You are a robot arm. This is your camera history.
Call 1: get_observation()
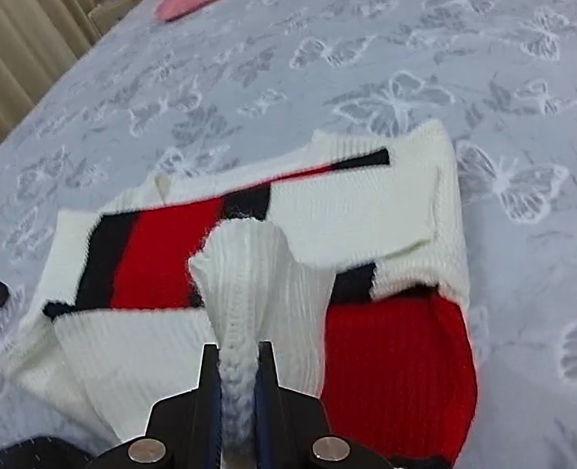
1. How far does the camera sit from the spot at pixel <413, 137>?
0.411 m
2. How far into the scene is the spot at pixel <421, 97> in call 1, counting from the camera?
0.509 m
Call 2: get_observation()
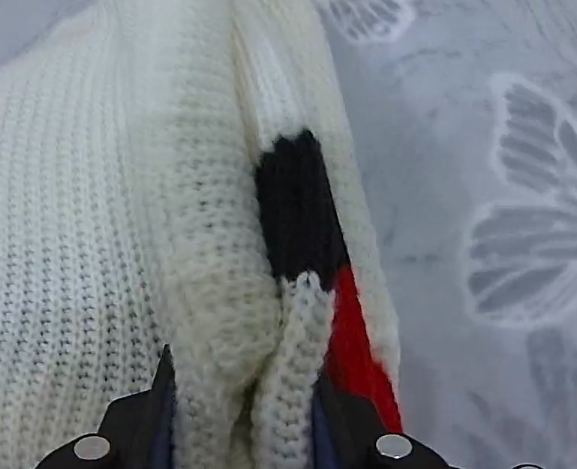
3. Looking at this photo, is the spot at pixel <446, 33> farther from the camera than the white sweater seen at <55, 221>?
Yep
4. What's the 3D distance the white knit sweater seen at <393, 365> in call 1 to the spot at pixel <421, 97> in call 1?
0.337 m
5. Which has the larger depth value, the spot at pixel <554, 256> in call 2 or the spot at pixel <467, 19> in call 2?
The spot at pixel <467, 19> in call 2
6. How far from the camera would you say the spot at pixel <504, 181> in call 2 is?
0.177 m
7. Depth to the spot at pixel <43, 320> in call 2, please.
0.133 m
